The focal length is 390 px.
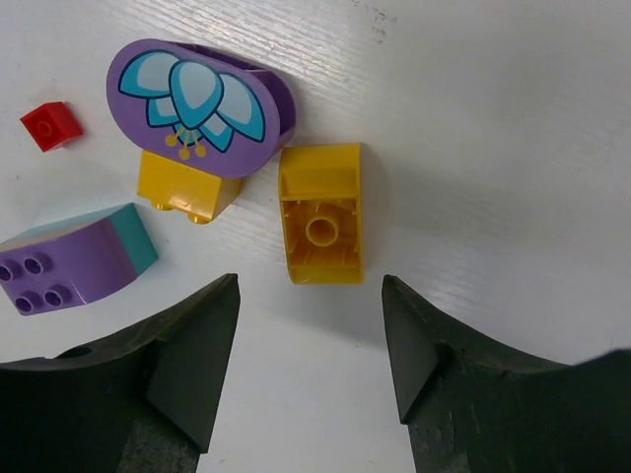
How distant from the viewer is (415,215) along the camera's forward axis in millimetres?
171

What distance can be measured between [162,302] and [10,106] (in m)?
0.11

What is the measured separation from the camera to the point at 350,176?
0.15m

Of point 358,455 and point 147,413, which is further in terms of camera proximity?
point 358,455

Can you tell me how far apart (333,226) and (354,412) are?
0.415 ft

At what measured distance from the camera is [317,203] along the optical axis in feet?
0.51

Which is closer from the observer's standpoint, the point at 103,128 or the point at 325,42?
the point at 325,42

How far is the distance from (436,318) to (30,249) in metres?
0.16

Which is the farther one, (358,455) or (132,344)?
(358,455)

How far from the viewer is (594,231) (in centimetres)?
16.4

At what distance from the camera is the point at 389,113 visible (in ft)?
0.51

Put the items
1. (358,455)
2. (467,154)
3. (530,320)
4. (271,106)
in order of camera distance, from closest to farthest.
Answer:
(271,106)
(467,154)
(530,320)
(358,455)

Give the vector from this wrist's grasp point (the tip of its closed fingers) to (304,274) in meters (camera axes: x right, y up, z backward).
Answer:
(-0.003, 0.001, -0.019)

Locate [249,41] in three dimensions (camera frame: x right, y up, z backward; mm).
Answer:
(-29, 75, -150)

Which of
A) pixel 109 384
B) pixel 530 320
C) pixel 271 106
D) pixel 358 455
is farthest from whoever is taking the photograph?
pixel 358 455

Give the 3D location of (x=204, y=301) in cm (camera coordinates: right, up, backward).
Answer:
(-3.5, -2.0, -11.2)

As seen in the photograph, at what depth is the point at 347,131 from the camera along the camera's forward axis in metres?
0.16

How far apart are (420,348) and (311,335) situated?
0.12 m

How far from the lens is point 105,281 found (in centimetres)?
16.7

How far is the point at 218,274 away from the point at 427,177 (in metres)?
0.11

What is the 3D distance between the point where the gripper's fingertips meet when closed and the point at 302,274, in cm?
2.0

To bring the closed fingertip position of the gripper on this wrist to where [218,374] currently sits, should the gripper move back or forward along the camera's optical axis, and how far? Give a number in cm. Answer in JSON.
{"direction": "back", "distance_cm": 2.6}

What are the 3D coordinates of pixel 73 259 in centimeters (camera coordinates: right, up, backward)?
(-10.4, -1.1, -15.9)

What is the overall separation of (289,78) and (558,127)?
107 millimetres

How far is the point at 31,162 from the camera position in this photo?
0.600 ft

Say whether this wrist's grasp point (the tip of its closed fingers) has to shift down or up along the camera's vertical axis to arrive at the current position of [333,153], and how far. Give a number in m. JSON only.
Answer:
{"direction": "up", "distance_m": 0.051}

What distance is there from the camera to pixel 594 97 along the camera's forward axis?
0.471 feet
